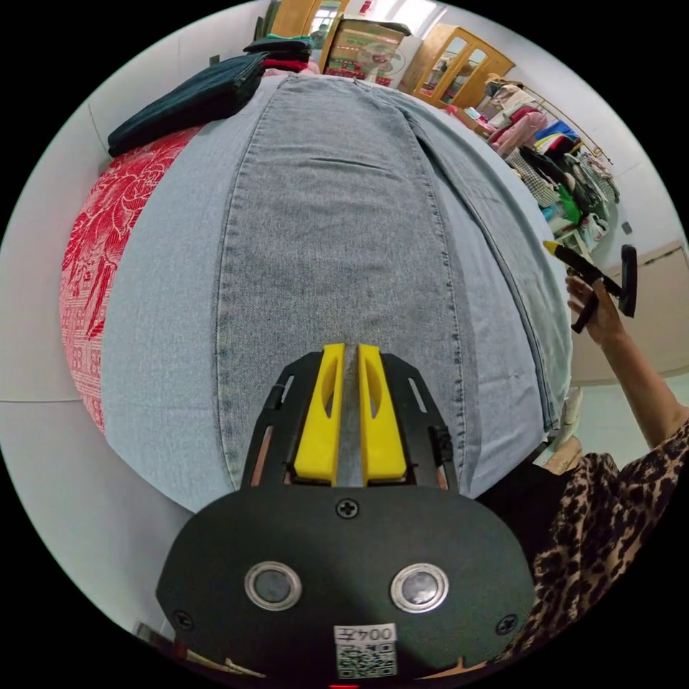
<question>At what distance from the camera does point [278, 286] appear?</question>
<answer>172 mm</answer>
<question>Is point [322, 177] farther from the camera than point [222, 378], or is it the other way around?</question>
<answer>Point [322, 177]</answer>
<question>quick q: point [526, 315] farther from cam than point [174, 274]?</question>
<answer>Yes</answer>
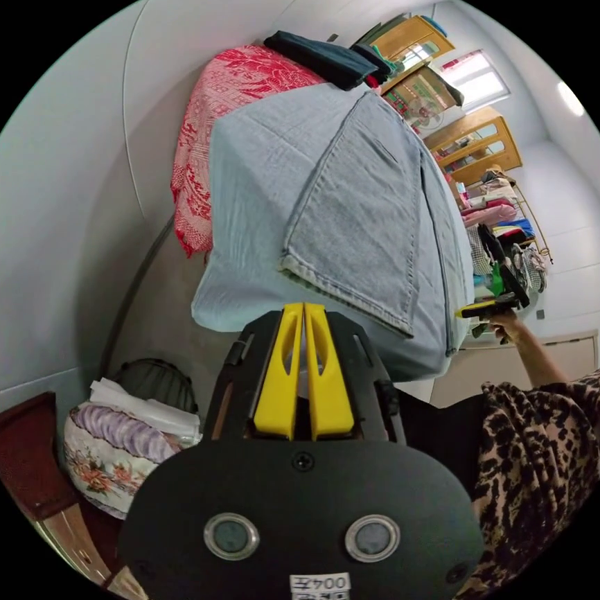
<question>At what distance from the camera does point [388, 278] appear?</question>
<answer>287 mm</answer>
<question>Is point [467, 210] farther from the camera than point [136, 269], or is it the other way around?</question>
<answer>Point [467, 210]</answer>
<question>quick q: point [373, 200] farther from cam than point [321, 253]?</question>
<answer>Yes</answer>
